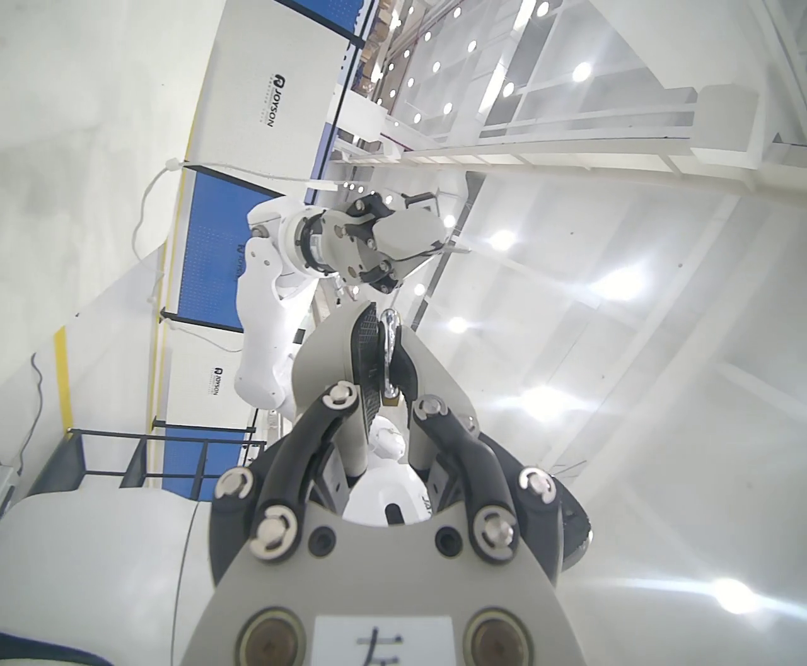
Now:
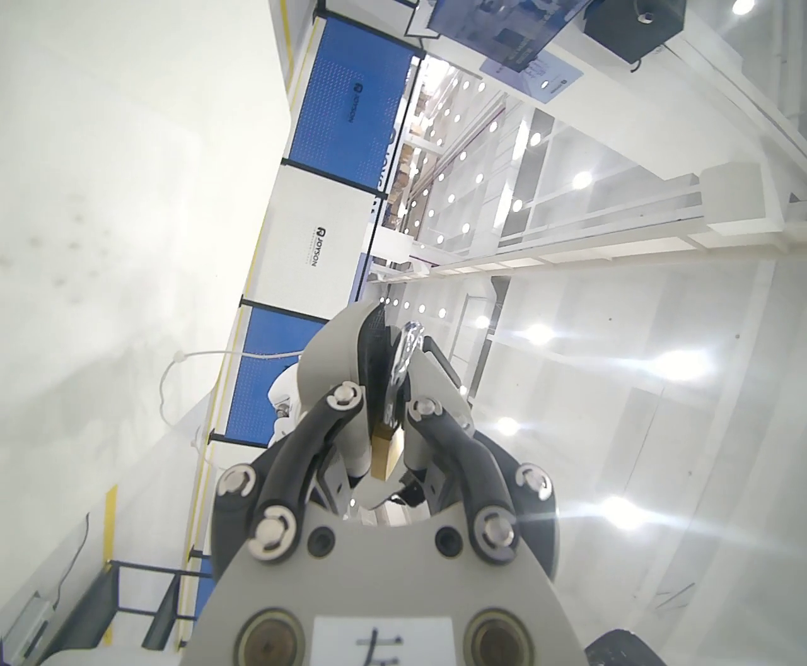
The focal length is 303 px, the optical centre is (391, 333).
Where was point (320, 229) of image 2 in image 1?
[278, 78]
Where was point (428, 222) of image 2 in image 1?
[406, 94]
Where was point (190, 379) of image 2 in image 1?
[142, 218]
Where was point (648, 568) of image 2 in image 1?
[552, 445]
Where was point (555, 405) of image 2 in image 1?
[504, 309]
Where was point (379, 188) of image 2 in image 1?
[355, 32]
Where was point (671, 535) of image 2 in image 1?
[576, 423]
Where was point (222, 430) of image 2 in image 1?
[173, 309]
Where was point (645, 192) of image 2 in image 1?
[641, 99]
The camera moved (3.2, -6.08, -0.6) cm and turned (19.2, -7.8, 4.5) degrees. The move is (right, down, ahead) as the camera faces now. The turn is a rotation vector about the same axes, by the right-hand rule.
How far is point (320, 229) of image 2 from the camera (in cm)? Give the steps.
In image 1: (278, 78)
Lens distortion: too large to triangulate
Estimated depth ≈ 288.8 cm
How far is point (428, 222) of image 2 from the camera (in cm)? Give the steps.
In image 1: (406, 94)
Lens distortion: too large to triangulate
Estimated depth ≈ 728.5 cm
